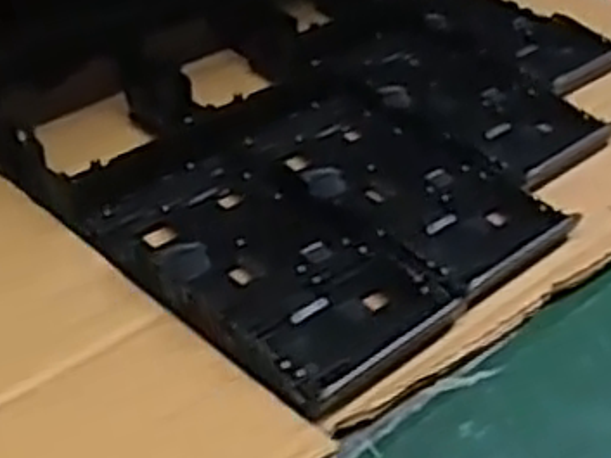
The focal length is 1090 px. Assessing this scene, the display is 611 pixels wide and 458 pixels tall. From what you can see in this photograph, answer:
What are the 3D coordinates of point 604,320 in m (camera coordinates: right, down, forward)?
(0.116, 0.035, 0.428)

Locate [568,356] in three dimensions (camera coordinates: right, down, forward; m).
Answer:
(0.097, 0.047, 0.409)

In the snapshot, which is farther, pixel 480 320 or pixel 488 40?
pixel 488 40

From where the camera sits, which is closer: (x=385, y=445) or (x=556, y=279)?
(x=385, y=445)

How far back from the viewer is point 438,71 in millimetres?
538

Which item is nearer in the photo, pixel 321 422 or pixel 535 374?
pixel 321 422

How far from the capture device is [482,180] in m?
0.462

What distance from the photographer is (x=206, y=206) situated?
44.4 centimetres

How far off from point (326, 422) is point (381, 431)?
0.023 m

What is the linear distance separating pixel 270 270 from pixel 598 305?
0.130 metres

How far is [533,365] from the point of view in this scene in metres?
0.402

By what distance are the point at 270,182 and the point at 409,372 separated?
0.111 m

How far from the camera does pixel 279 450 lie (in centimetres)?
35.1

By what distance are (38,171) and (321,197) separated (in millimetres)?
115

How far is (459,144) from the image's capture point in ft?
1.584

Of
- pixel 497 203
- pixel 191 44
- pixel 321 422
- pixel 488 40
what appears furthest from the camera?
pixel 488 40

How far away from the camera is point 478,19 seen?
587 millimetres

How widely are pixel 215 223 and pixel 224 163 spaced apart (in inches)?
1.58

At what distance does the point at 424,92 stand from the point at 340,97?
0.140 feet

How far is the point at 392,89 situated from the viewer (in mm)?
524

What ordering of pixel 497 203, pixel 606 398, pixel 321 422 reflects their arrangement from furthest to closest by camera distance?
pixel 497 203
pixel 606 398
pixel 321 422

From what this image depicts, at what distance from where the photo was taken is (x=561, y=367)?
0.404 meters

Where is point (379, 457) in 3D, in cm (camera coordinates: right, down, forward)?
(2.4, 7.4, 36.1)
